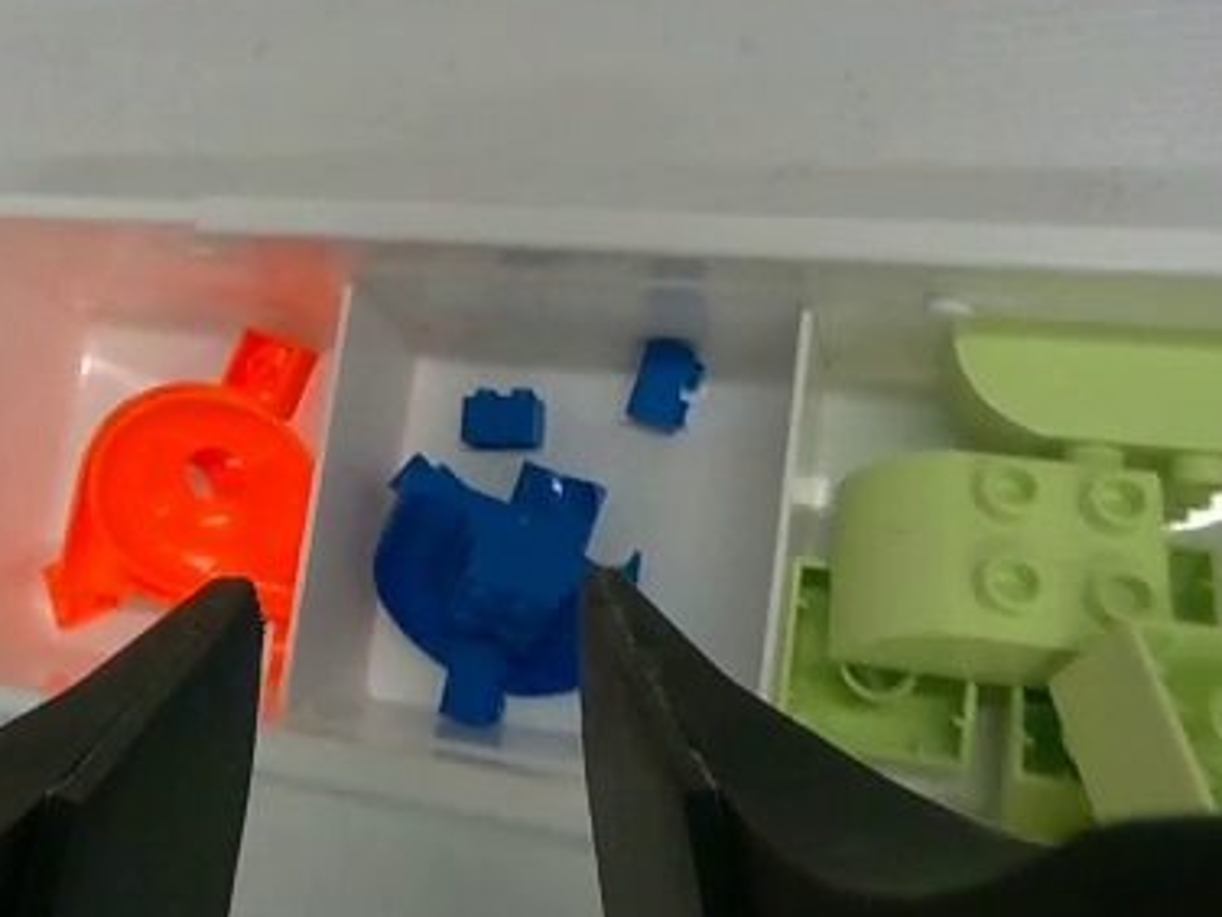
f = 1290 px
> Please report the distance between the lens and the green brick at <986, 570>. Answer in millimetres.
191 mm
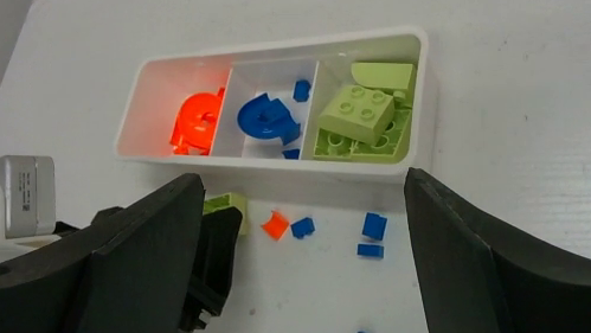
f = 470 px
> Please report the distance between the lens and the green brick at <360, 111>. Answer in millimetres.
306 mm
